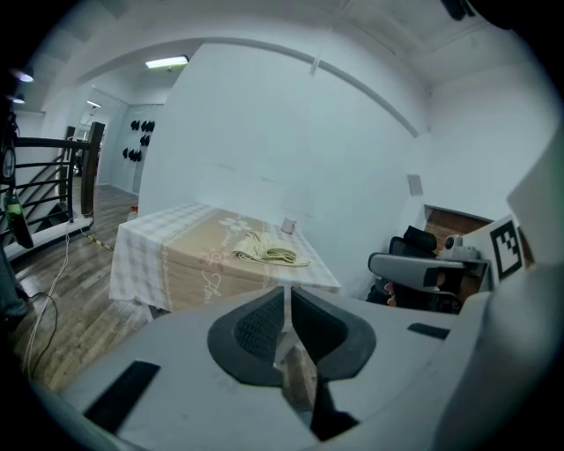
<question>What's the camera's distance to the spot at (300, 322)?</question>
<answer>About 4 in from the camera.</answer>
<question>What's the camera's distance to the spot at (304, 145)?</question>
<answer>About 33 in from the camera.</answer>
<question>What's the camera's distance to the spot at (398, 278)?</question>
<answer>About 4 in from the camera.</answer>
